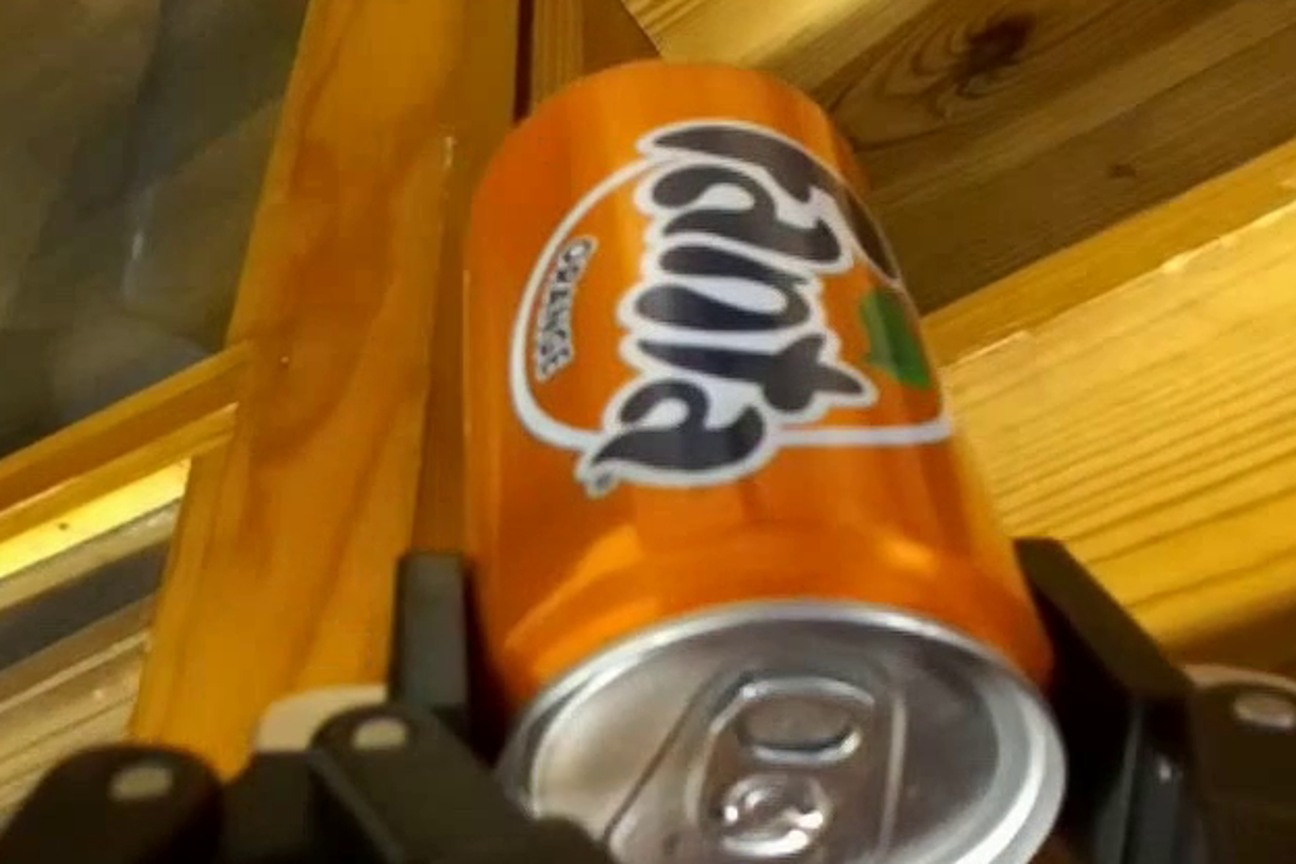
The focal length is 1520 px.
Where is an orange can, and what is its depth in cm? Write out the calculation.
Pixel: (740, 403)
Opposite edges: (476, 617), (956, 432)
Size in pixels = √((956 − 476)² + (617 − 432)²) = 514 px
Actual size ≈ 5.3 cm
Depth = focal length × actual size ÷ size in pixels = 1520 × 5.3 ÷ 514 = 15.7 cm
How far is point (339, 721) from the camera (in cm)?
12.5
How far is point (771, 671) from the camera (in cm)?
13.8
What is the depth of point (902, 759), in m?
0.144
